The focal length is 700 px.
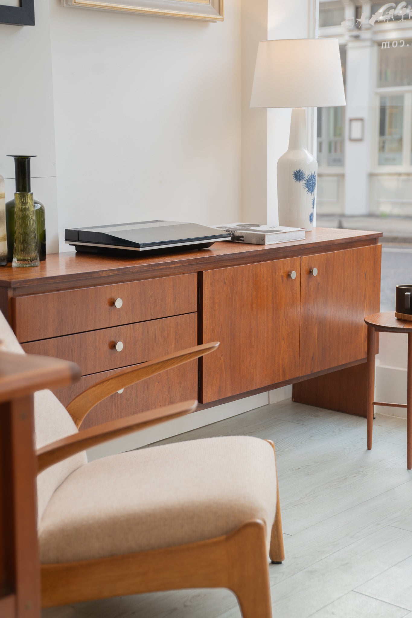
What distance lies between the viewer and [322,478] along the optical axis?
2.36m

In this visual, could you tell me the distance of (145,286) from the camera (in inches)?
78.2

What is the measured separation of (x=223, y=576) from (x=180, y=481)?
0.62ft

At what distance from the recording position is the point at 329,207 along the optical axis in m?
3.18

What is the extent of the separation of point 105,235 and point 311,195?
99 cm

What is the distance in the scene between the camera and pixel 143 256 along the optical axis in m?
2.10

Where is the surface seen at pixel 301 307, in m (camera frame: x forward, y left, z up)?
(2.47, -0.34, 0.00)

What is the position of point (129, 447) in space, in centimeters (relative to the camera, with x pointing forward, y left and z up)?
(257, 28, -51)

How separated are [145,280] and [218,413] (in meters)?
1.11

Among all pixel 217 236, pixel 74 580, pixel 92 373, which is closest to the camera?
pixel 74 580

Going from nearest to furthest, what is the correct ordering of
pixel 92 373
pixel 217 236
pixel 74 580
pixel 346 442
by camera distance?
pixel 74 580, pixel 92 373, pixel 217 236, pixel 346 442

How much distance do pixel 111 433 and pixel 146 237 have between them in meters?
1.08

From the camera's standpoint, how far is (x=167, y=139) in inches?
105

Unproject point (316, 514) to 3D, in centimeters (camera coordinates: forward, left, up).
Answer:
(210, -33, -62)

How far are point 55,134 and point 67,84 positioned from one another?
18 centimetres

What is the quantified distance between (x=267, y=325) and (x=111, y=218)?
26.9 inches

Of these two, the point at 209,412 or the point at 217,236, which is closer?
the point at 217,236

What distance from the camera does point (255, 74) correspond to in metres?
2.65

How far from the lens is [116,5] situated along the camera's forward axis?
2387 mm

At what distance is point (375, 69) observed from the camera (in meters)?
2.95

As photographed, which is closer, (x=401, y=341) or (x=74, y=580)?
(x=74, y=580)

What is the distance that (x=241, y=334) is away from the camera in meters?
2.28
